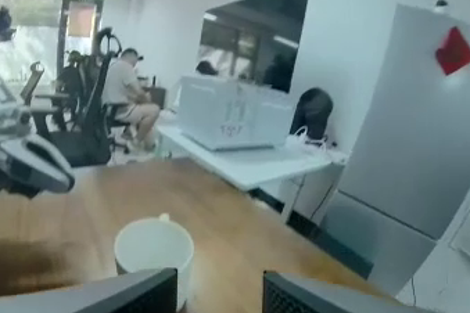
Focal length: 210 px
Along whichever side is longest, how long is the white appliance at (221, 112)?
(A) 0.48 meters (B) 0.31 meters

A

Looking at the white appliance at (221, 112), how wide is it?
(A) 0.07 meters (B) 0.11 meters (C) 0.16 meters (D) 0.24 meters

D

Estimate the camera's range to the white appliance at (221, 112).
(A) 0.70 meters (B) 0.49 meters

A

